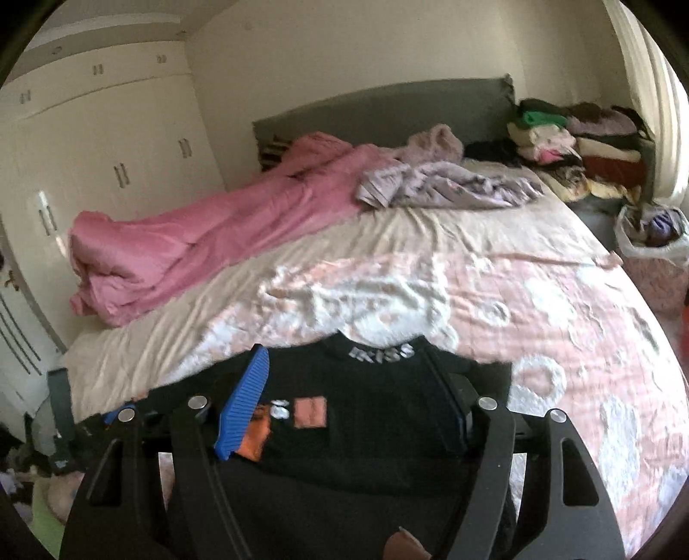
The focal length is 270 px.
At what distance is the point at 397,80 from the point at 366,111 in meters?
0.388

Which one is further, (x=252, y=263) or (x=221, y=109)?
(x=221, y=109)

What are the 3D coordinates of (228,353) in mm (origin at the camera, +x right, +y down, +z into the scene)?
(-216, 134, 456)

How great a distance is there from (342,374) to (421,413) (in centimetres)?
12.7

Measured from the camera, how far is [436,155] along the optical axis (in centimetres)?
133.6

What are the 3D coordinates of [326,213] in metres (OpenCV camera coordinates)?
(-0.059, -0.247, 0.920)

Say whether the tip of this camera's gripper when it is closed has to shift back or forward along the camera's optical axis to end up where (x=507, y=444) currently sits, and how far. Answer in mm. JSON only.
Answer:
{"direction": "back", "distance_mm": 78}

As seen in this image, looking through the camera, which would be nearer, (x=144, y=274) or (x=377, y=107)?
(x=144, y=274)

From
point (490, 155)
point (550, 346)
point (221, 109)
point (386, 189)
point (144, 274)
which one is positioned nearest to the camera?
point (550, 346)

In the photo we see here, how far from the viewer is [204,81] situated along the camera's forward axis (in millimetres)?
1877

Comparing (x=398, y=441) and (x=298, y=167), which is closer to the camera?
(x=398, y=441)

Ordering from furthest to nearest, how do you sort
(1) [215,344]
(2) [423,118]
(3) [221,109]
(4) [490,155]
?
(3) [221,109] → (2) [423,118] → (4) [490,155] → (1) [215,344]

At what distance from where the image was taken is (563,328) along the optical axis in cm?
31.6

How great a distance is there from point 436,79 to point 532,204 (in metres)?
1.425

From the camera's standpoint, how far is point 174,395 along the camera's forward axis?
374 millimetres

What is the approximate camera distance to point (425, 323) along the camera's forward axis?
16.52 inches

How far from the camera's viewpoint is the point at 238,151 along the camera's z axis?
228.6 cm

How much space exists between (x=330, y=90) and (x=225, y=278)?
5.976 ft

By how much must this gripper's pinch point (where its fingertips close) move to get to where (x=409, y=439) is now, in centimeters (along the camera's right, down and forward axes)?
(7.6, 14.4, 12.9)

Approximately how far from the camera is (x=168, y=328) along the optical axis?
0.605 meters

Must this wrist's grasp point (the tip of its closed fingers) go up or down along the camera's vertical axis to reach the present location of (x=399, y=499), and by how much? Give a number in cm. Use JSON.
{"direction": "down", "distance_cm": 18.6}

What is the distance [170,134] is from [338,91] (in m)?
1.639

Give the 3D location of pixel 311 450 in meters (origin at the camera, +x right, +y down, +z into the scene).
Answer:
(-0.037, 0.199, 0.266)

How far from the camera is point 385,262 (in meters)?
0.615

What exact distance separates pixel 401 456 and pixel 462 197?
30.94 inches

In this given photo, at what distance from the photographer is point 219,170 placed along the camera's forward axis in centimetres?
251.8

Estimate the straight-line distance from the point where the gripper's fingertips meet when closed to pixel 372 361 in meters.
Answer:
0.254
